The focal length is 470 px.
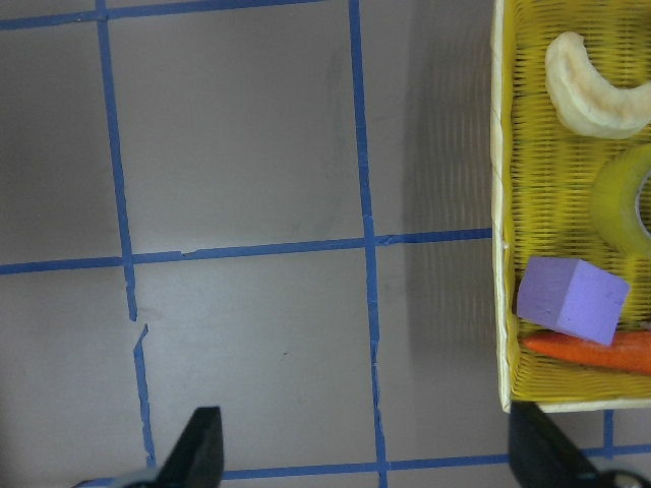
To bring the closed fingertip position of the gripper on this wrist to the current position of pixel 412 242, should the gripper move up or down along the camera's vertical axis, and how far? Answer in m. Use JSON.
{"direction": "up", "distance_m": 0.061}

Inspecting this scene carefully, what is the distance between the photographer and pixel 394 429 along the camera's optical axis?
48.2 centimetres

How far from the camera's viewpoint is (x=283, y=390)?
0.481 meters

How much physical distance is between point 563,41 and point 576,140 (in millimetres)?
93

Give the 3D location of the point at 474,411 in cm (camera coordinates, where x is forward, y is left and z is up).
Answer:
(47.9, -15.0, -16.8)

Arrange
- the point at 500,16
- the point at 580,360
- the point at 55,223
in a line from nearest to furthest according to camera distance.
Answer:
the point at 500,16 < the point at 580,360 < the point at 55,223

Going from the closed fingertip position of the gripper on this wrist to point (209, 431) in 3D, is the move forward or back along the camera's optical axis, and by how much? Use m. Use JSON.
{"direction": "back", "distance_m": 0.030}

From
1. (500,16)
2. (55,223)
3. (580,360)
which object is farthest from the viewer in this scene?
(55,223)

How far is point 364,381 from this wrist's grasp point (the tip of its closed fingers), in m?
0.329

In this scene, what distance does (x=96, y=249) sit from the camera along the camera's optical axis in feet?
1.541

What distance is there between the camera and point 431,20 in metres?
0.441

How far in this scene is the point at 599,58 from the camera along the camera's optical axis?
0.437 metres

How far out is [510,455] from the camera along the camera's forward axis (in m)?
0.145

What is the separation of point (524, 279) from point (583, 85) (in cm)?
17.5

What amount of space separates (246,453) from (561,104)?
451 mm

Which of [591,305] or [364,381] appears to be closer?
[591,305]

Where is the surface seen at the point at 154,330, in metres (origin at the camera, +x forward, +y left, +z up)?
(0.477, 0.174, -0.086)

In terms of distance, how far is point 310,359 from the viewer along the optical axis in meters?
0.477

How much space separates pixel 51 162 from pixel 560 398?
0.521 meters

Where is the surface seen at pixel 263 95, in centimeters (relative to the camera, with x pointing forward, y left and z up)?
(45.1, 6.0, 14.4)

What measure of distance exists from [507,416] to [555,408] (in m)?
0.088

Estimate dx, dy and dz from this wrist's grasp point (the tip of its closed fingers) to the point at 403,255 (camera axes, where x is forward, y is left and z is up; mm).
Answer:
(304, -63, 48)

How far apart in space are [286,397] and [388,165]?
25.4cm

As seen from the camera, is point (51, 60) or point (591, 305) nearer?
point (591, 305)

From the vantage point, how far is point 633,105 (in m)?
0.409

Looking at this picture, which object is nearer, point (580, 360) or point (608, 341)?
point (608, 341)

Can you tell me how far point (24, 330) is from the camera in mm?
480
